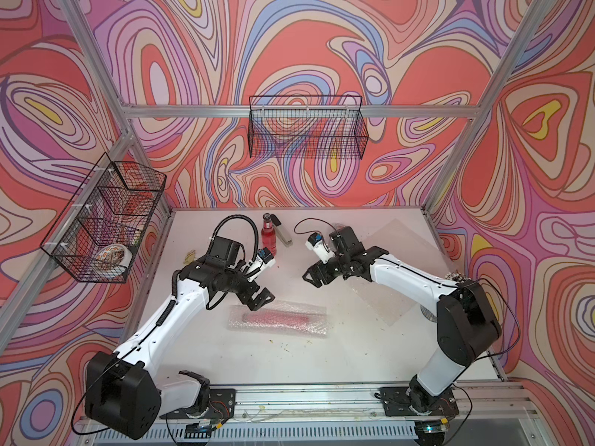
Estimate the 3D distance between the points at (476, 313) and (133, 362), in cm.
59.4
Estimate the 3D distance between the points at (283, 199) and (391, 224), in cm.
48.0
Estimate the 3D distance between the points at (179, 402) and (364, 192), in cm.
101.0
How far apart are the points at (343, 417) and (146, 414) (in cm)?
53.2
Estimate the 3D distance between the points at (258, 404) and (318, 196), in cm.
82.7
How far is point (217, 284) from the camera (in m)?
0.58
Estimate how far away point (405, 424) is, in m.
0.72
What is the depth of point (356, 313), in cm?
92.7
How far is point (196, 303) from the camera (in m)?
0.53
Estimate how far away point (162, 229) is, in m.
1.21
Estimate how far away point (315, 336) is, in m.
0.82
